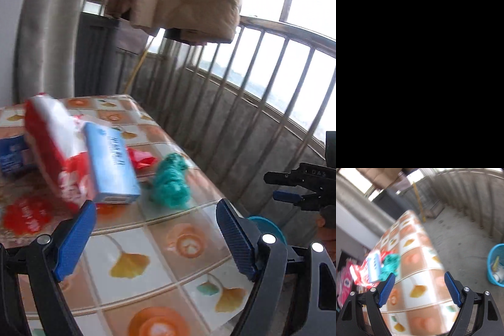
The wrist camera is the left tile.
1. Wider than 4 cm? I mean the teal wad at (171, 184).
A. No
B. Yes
B. Yes
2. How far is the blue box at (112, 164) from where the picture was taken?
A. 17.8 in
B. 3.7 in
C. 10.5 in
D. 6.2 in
C. 10.5 in
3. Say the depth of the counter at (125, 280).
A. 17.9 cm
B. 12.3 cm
A. 17.9 cm
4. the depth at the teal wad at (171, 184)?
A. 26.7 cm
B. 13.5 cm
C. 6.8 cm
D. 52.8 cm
A. 26.7 cm
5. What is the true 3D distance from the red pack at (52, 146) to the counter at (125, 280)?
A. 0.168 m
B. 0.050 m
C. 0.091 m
A. 0.168 m
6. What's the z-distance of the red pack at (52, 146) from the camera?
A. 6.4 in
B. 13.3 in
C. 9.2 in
A. 6.4 in
